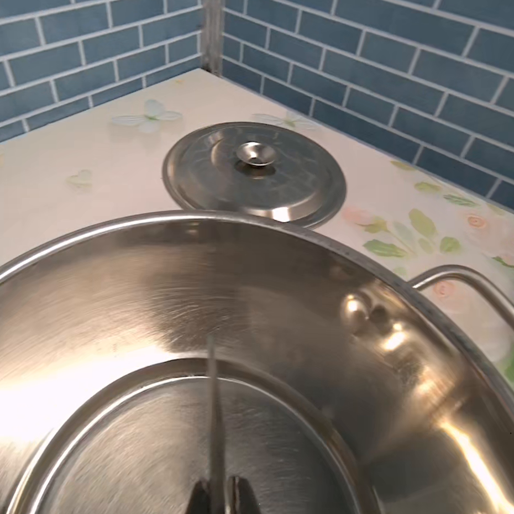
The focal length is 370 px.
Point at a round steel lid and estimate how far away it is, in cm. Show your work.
Position in the image: (257, 169)
Endpoints: (166, 157), (345, 184)
Apparent span = √((345 − 166)² + (184 − 157)²) = 181 px
Real span ≈ 25.7 cm
Depth = focal length × real span ÷ apparent span = 370 × 25.7 ÷ 181 = 52.5 cm
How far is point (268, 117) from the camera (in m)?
0.645
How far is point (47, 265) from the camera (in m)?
0.181
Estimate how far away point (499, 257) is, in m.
0.460
